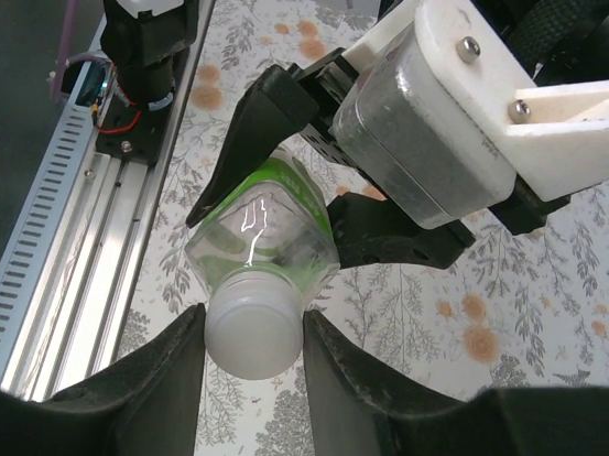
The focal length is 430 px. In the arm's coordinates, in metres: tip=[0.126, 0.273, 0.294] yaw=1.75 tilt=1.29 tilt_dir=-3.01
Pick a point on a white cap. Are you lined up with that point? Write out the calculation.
White cap: pixel (254, 308)
Where the gripper would land if it went straight down: (253, 318)
Error right in the image ~ -0.002 m
Error up in the image ~ -0.002 m
Image right, in the arm's axes = (cos(yaw), sin(yaw)) = (cos(1.75), sin(1.75)) = (-0.178, 0.984)
Image up, in the arm's axes = (-sin(yaw), cos(yaw)) = (-0.984, -0.178)
Move = error right * image right + error up * image up = -0.002 * (-0.178, 0.984) + (-0.002) * (-0.984, -0.178) = (0.002, -0.002) m
Target = tip + move = (0.126, 0.273) + (0.002, -0.002) = (0.128, 0.271) m
Distance to move = sqrt(0.002**2 + (-0.002)**2) = 0.003 m
Lined up (within 0.02 m)? 0.003 < 0.02, so yes
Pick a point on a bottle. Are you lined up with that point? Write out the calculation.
Bottle: pixel (262, 252)
Where the gripper would land if it went straight down: (253, 318)
Error right in the image ~ 0.004 m
Error up in the image ~ 0.027 m
Image right, in the arm's axes = (cos(yaw), sin(yaw)) = (cos(1.75), sin(1.75)) = (-0.178, 0.984)
Image up, in the arm's axes = (-sin(yaw), cos(yaw)) = (-0.984, -0.178)
Move = error right * image right + error up * image up = 0.004 * (-0.178, 0.984) + 0.027 * (-0.984, -0.178) = (-0.027, -0.001) m
Target = tip + move = (0.126, 0.273) + (-0.027, -0.001) = (0.099, 0.272) m
Distance to move = sqrt((-0.027)**2 + (-0.001)**2) = 0.027 m
Lined up (within 0.02 m)? 0.027 >= 0.02, so no
